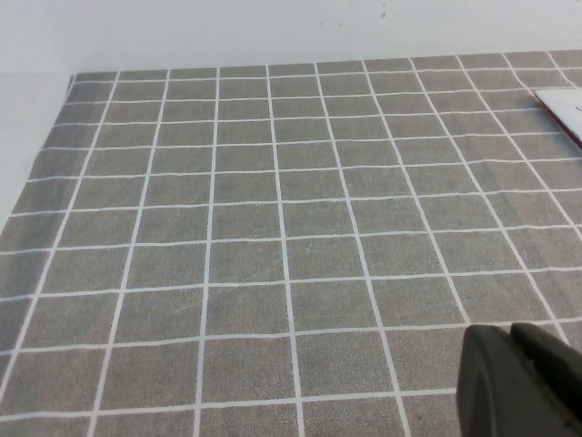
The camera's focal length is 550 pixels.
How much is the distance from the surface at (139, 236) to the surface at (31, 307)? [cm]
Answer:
8.2
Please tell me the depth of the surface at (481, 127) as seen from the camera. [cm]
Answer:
49.5
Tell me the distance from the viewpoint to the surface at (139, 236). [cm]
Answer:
37.7
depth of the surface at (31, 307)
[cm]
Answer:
32.7
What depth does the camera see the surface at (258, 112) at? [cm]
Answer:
52.3
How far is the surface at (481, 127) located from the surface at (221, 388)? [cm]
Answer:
34.2
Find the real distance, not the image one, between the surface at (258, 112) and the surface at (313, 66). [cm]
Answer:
12.0
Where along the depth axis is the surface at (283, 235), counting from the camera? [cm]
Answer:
37.9
